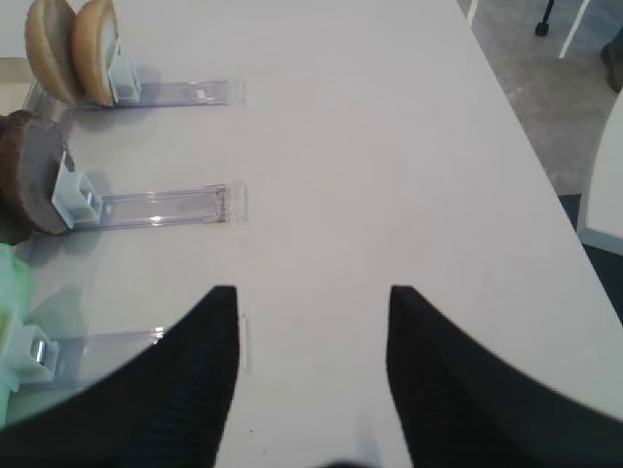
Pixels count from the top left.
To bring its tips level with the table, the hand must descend 20.5 centimetres.
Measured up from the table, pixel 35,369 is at 1.9 centimetres.
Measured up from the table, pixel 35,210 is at 5.5 centimetres.
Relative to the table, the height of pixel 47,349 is 1.6 centimetres.
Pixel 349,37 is 0.0 centimetres above the table.
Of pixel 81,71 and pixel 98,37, pixel 81,71 is lower.
